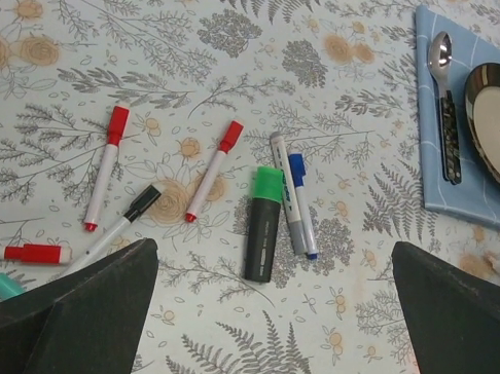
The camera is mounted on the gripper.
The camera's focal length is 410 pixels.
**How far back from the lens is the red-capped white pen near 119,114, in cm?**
32.8 cm.

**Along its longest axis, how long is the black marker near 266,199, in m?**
0.103 m.

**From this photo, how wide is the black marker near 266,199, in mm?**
25 mm.

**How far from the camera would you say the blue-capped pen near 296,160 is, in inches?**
15.5 in.

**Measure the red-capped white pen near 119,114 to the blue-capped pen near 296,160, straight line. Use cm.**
16.5 cm.

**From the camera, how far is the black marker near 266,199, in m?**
0.363 m.

